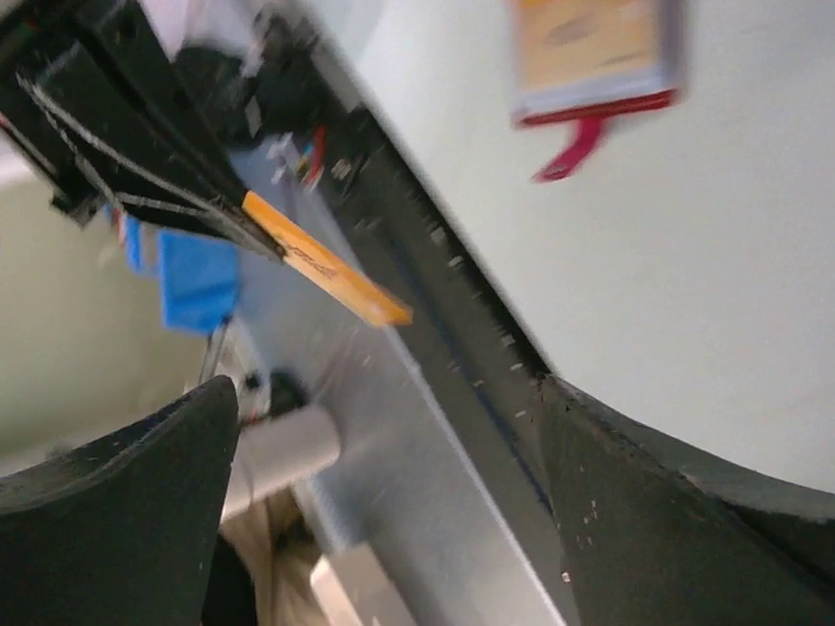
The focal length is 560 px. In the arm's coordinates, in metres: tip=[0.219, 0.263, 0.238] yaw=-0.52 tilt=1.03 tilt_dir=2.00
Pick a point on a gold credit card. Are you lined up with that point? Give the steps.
Gold credit card: pixel (384, 312)
Going straight down, the gripper lands at: (754, 254)
Offset right in the picture ~ -0.081 m
Offset up in the picture ~ -0.019 m
Picture right, in the arm's axes = (cos(yaw), sin(yaw)) = (cos(-0.52), sin(-0.52)) = (0.868, -0.497)
Picture up, in the arm's axes = (-sin(yaw), cos(yaw)) = (0.497, 0.868)
Move = offset right * picture right + offset up * picture up = -0.081 * (0.868, -0.497) + (-0.019) * (0.497, 0.868) = (-0.080, 0.024) m
Target = tip + move = (0.219, 0.263) + (-0.080, 0.024) = (0.139, 0.287) m
Length of the move = sqrt((-0.080)**2 + 0.024**2) = 0.084 m
Lined up (within 0.02 m)? 0.084 >= 0.02, so no
